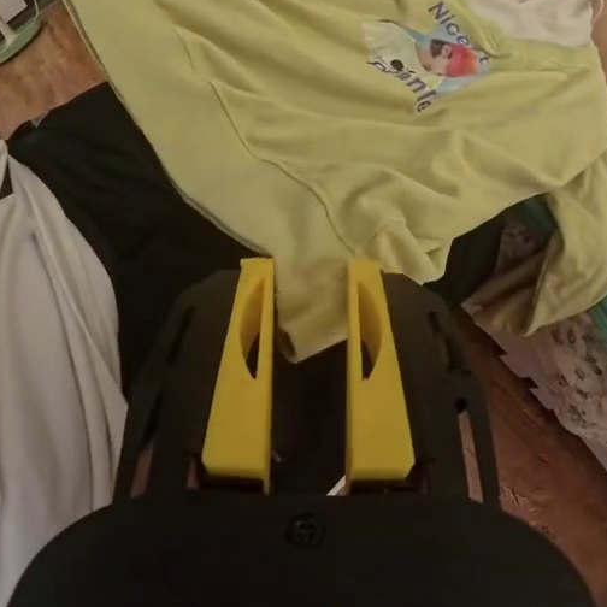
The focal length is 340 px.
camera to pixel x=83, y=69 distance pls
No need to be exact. About 133 cm.
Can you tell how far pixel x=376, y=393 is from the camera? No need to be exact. About 8 cm.
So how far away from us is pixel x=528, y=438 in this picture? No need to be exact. About 84 cm.
